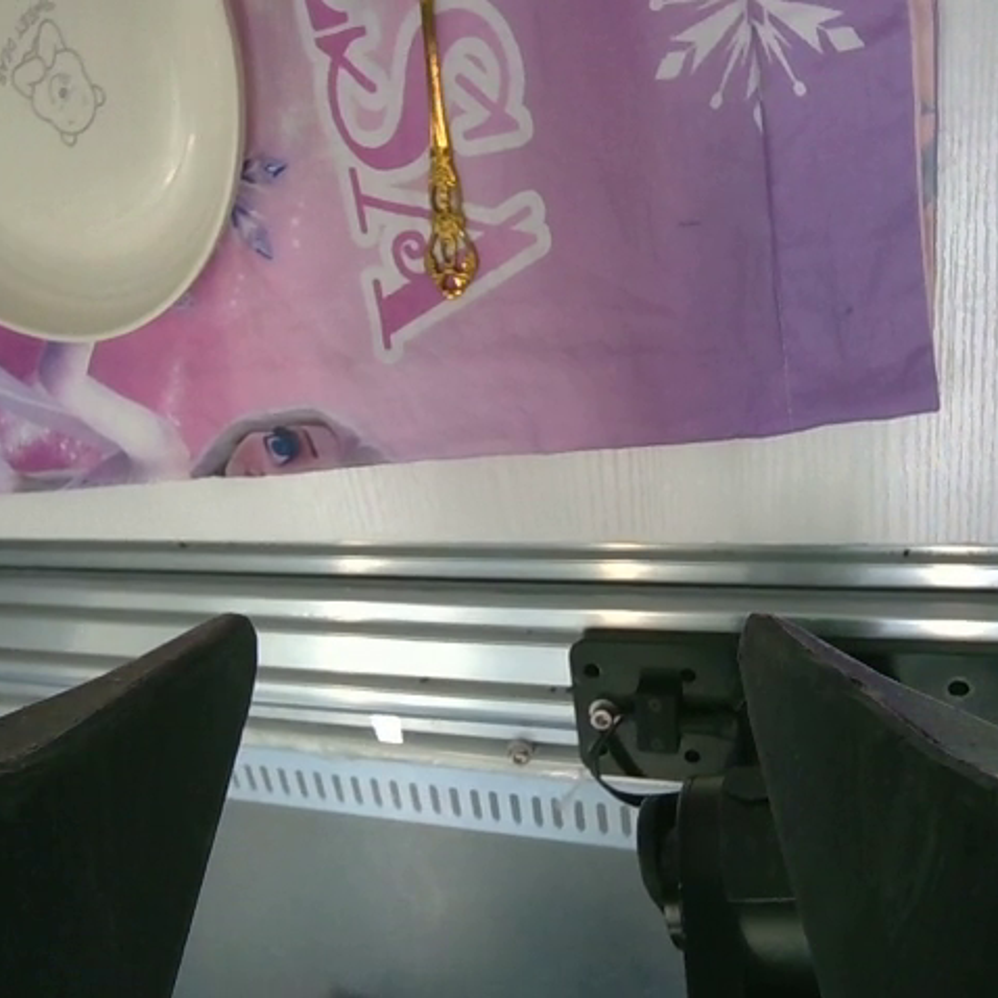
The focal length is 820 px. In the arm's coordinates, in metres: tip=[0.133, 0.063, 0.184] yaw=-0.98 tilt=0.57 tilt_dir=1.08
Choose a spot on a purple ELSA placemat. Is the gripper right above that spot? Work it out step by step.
Purple ELSA placemat: at (698, 176)
Spot straight below the gripper: (636, 399)
Offset right in the picture ≈ 0.016 m
Offset up in the picture ≈ 0.077 m
Picture right, in the arm's axes = (cos(yaw), sin(yaw)) = (cos(-0.98), sin(-0.98)) = (0.557, -0.830)
Picture up, in the arm's axes = (-sin(yaw), cos(yaw)) = (0.830, 0.557)
Move = offset right · picture right + offset up · picture up = 0.016 · (0.557, -0.830) + 0.077 · (0.830, 0.557) = (0.073, 0.030) m
Goal = tip + move = (0.133, 0.063) + (0.073, 0.030) = (0.206, 0.093) m
Distance to move = √(0.073² + 0.030²) = 0.079 m
Lined up (within 0.02 m)? 0.079 ≥ 0.02, so no
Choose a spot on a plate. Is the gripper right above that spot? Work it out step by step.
Plate: at (44, 147)
Spot straight below the gripper: (636, 399)
Offset right in the picture ≈ -0.248 m
Offset up in the picture ≈ 0.088 m
Picture right, in the arm's axes = (cos(yaw), sin(yaw)) = (cos(-0.98), sin(-0.98)) = (0.557, -0.830)
Picture up, in the arm's axes = (-sin(yaw), cos(yaw)) = (0.830, 0.557)
Move = offset right · picture right + offset up · picture up = -0.248 · (0.557, -0.830) + 0.088 · (0.830, 0.557) = (-0.065, 0.255) m
Goal = tip + move = (0.133, 0.063) + (-0.065, 0.255) = (0.068, 0.318) m
Distance to move = √((-0.065)² + 0.255²) = 0.263 m
Lined up (within 0.02 m)? 0.263 ≥ 0.02, so no
